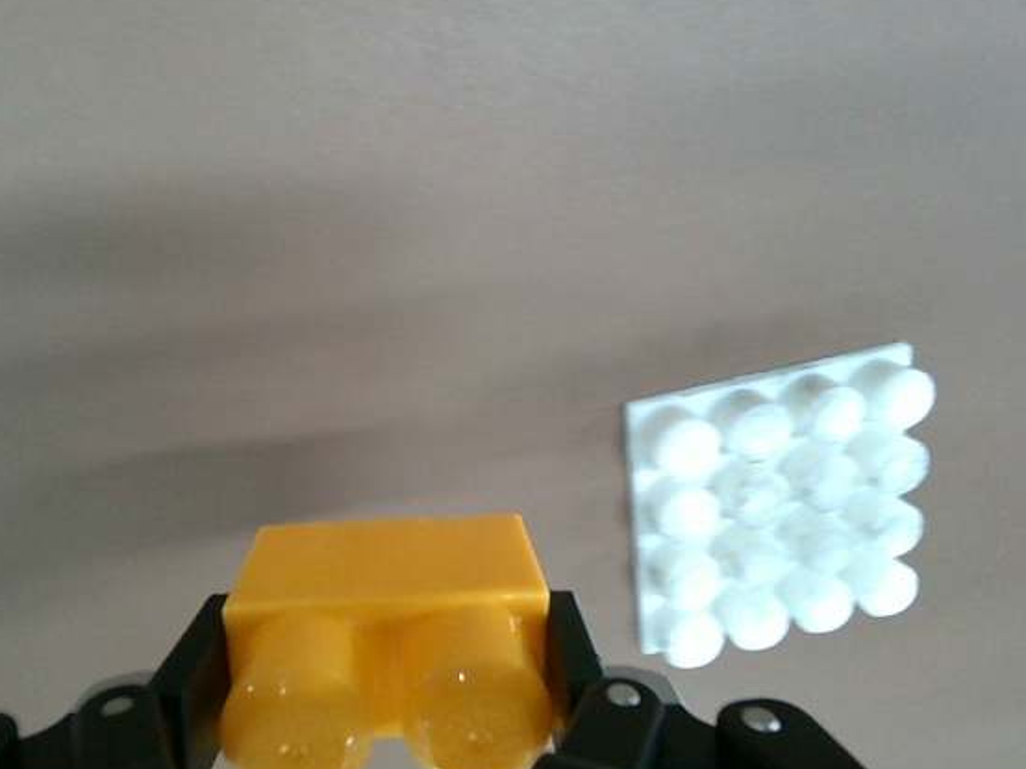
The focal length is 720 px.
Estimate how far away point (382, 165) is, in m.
0.247
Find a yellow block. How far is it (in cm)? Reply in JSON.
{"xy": [399, 625], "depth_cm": 13.6}
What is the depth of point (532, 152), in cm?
25.5
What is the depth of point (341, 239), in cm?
25.2
